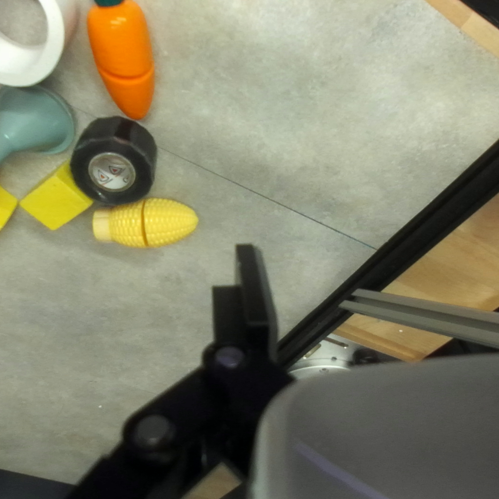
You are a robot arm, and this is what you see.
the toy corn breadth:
1.4 inches
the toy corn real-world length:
3.1 inches
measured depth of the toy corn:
14.3 inches
